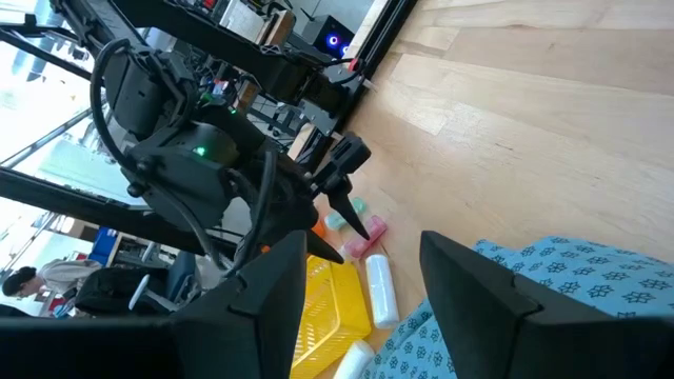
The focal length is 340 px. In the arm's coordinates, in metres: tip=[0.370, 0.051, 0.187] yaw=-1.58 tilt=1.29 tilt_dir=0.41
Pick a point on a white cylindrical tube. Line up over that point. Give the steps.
White cylindrical tube: at (380, 288)
Spot straight below the gripper: (635, 350)
Error right in the image ≈ -0.185 m
Error up in the image ≈ 0.101 m
Image right, in the arm's axes = (cos(yaw), sin(yaw)) = (cos(-1.58), sin(-1.58)) = (-0.009, -1.000)
Image up, in the arm's axes = (-sin(yaw), cos(yaw)) = (1.000, -0.009)
Move = error right × image right + error up × image up = -0.185 × (-0.009, -1.000) + 0.101 × (1.000, -0.009) = (0.103, 0.184) m
New position = tip + move = (0.370, 0.051) + (0.103, 0.184) = (0.473, 0.235) m
Length of the move = √(0.103² + 0.184²) = 0.211 m
Lined up to begin with (within 0.02 m)? 0.211 ≥ 0.02, so no
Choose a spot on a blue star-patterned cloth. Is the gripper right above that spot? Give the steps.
Blue star-patterned cloth: at (600, 276)
Spot straight below the gripper: (635, 350)
Error right in the image ≈ 0.022 m, after correcting for the viewing angle (in raw pixels, the point is left of the landing spot)
Error up in the image ≈ 0.016 m
Image right, in the arm's axes = (cos(yaw), sin(yaw)) = (cos(-1.58), sin(-1.58)) = (-0.009, -1.000)
Image up, in the arm's axes = (-sin(yaw), cos(yaw)) = (1.000, -0.009)
Move = error right × image right + error up × image up = 0.022 × (-0.009, -1.000) + 0.016 × (1.000, -0.009) = (0.016, -0.022) m
New position = tip + move = (0.370, 0.051) + (0.016, -0.022) = (0.386, 0.029) m
Length of the move = √(0.016² + (-0.022)²) = 0.027 m
Lined up (within 0.02 m)? 0.027 ≥ 0.02, so no
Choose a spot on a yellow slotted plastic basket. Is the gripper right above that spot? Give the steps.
Yellow slotted plastic basket: at (320, 315)
Spot straight below the gripper: (635, 350)
Error right in the image ≈ -0.313 m
Error up in the image ≈ 0.113 m
Image right, in the arm's axes = (cos(yaw), sin(yaw)) = (cos(-1.58), sin(-1.58)) = (-0.009, -1.000)
Image up, in the arm's axes = (-sin(yaw), cos(yaw)) = (1.000, -0.009)
Move = error right × image right + error up × image up = -0.313 × (-0.009, -1.000) + 0.113 × (1.000, -0.009) = (0.116, 0.312) m
New position = tip + move = (0.370, 0.051) + (0.116, 0.312) = (0.486, 0.363) m
Length of the move = √(0.116² + 0.312²) = 0.333 m
Lined up (within 0.02 m)? 0.333 ≥ 0.02, so no
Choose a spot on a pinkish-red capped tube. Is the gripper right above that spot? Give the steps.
Pinkish-red capped tube: at (376, 226)
Spot straight below the gripper: (635, 350)
Error right in the image ≈ -0.190 m
Error up in the image ≈ 0.186 m
Image right, in the arm's axes = (cos(yaw), sin(yaw)) = (cos(-1.58), sin(-1.58)) = (-0.009, -1.000)
Image up, in the arm's axes = (-sin(yaw), cos(yaw)) = (1.000, -0.009)
Move = error right × image right + error up × image up = -0.190 × (-0.009, -1.000) + 0.186 × (1.000, -0.009) = (0.188, 0.188) m
New position = tip + move = (0.370, 0.051) + (0.188, 0.188) = (0.558, 0.239) m
Length of the move = √(0.188² + 0.188²) = 0.266 m
Lined up (within 0.02 m)? 0.266 ≥ 0.02, so no
